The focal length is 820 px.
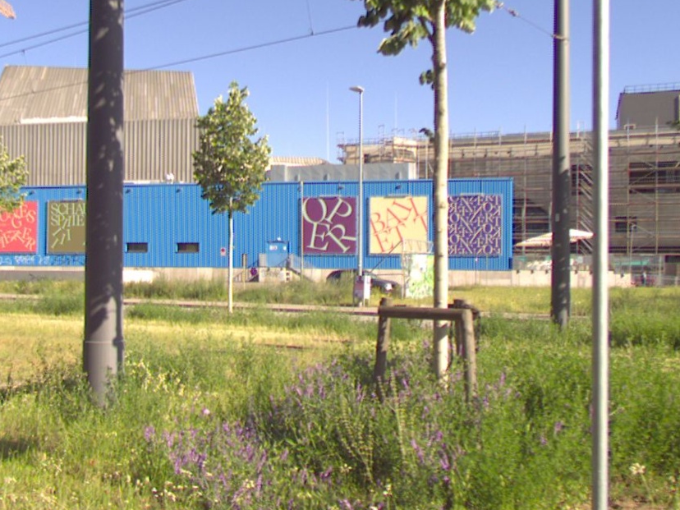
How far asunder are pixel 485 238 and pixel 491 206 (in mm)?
2352

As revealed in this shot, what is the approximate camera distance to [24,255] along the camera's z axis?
6652 centimetres

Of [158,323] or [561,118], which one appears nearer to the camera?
[561,118]

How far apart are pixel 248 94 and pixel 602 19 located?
1848cm

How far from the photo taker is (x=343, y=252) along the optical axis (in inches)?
2516

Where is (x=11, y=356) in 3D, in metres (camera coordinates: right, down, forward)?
(-4.91, 1.48, 11.72)

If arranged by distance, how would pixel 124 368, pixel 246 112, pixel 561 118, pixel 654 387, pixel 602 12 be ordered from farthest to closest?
pixel 246 112 → pixel 561 118 → pixel 124 368 → pixel 654 387 → pixel 602 12

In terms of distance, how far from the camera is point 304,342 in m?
14.8

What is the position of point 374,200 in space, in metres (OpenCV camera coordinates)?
(2.46, -4.07, 63.85)

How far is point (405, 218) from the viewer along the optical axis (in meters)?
63.5

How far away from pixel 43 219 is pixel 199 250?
13.9m

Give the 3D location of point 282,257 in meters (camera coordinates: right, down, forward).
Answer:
(-4.61, 0.19, 64.48)

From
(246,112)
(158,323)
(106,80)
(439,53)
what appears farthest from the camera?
(246,112)

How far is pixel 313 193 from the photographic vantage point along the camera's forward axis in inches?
2533

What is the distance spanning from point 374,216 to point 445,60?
5822cm

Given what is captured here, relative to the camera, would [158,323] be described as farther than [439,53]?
Yes

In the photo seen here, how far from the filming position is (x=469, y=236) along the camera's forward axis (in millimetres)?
62989

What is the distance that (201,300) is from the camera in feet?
126

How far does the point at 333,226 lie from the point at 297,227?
9.04 ft

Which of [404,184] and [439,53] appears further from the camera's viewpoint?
[404,184]

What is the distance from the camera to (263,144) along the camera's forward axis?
2174 centimetres

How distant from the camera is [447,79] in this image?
18.0 ft

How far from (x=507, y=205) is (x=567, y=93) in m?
46.7
